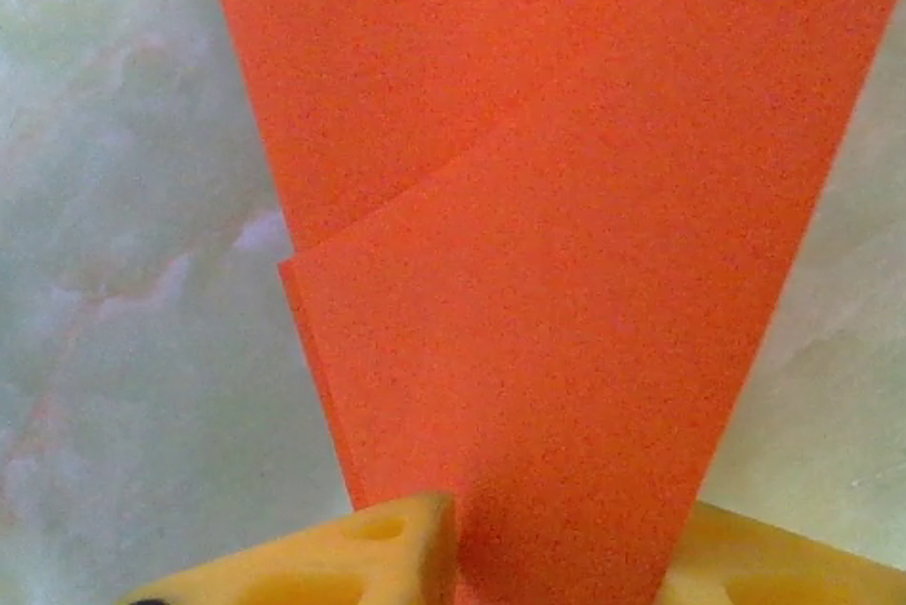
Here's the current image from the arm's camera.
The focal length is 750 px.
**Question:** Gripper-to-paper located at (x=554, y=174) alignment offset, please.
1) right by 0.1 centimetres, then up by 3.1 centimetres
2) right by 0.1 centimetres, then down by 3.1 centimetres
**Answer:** 1

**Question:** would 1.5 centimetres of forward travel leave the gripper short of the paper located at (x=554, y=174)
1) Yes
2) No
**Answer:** 1

